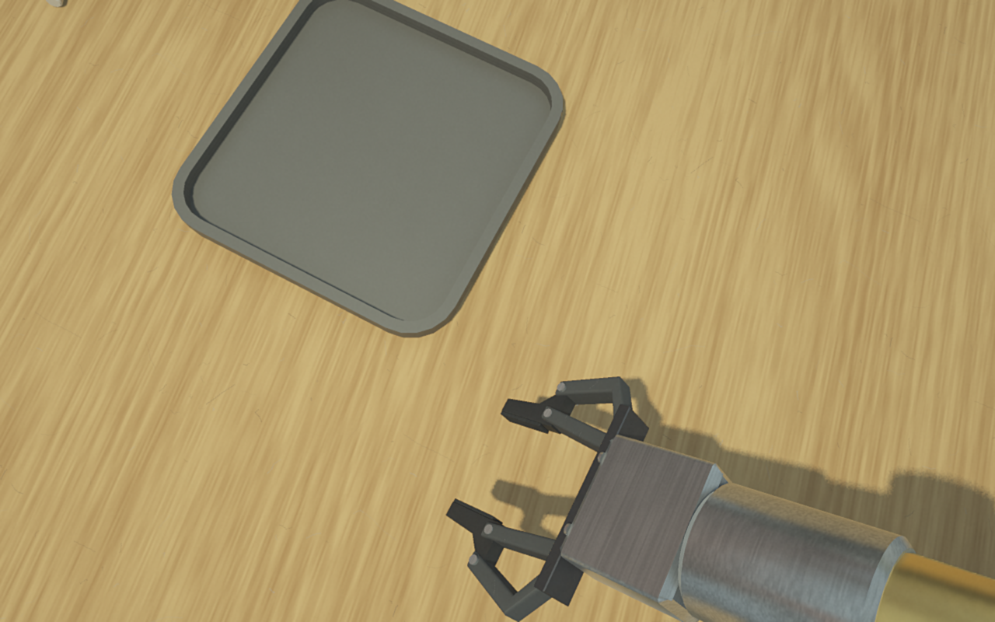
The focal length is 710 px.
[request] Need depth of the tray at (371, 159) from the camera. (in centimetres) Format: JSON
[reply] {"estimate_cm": 49.9}
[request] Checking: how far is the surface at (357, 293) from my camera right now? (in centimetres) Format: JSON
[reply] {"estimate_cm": 47.2}
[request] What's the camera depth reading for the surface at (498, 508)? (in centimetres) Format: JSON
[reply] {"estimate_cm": 44.0}
